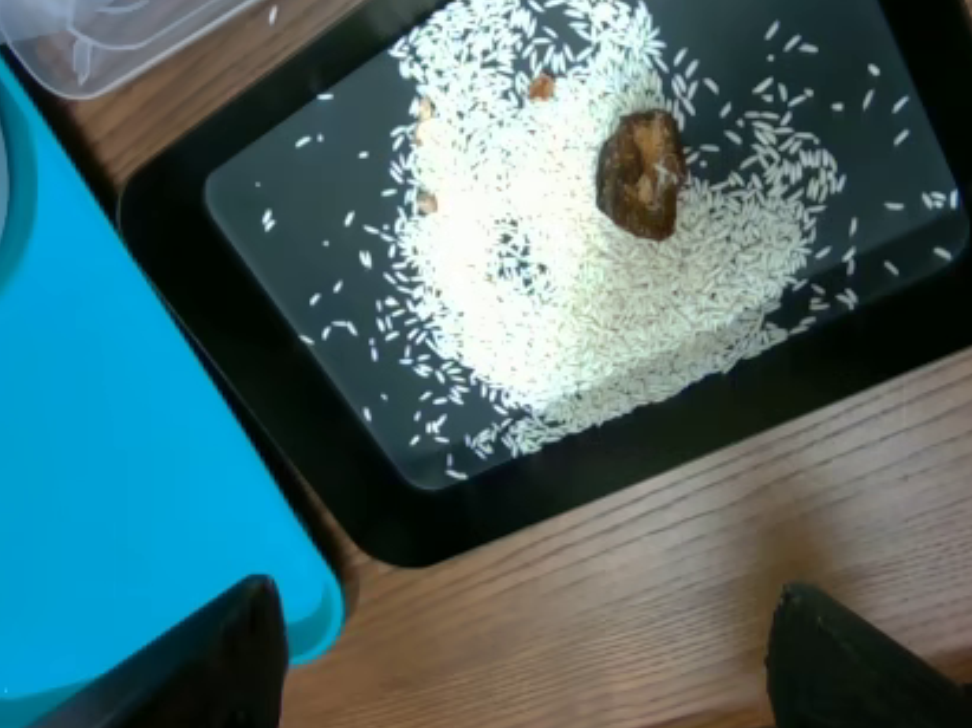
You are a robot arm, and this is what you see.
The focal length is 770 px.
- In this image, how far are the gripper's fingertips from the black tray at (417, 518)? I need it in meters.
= 0.251
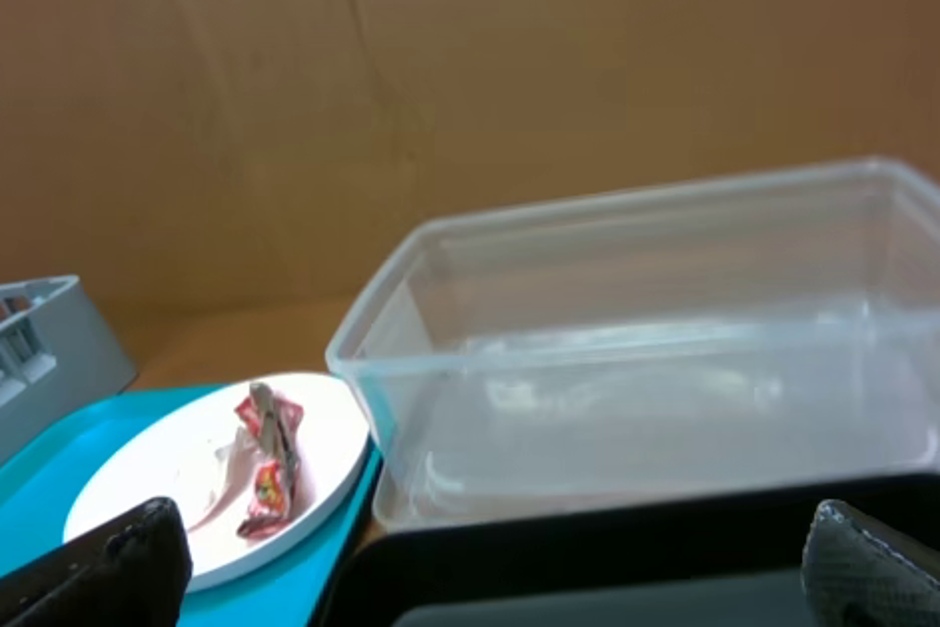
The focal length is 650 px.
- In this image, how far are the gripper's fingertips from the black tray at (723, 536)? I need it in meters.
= 0.216
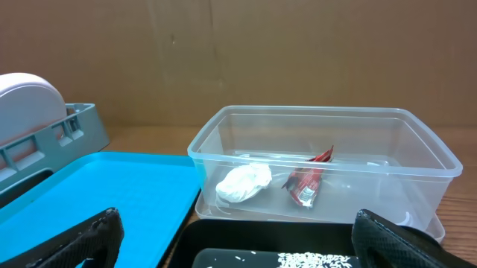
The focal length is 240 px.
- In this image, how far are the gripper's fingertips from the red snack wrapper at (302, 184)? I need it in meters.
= 0.226
